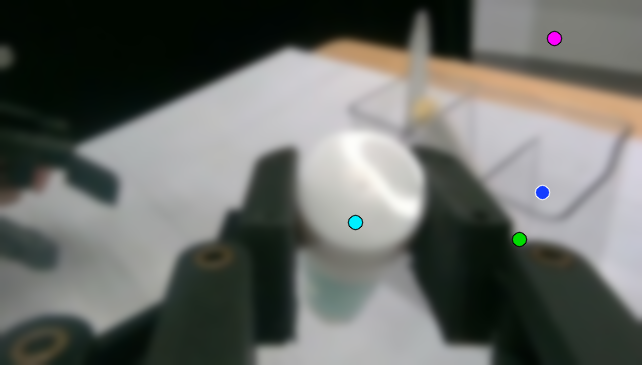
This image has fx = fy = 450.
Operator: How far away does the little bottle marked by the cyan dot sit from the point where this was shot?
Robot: 8.5 centimeters
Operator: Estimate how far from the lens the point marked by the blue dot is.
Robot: 25.1 centimeters
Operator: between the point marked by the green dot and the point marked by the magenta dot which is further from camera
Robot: The point marked by the magenta dot
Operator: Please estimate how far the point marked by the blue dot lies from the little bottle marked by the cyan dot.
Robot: 20.2 centimeters
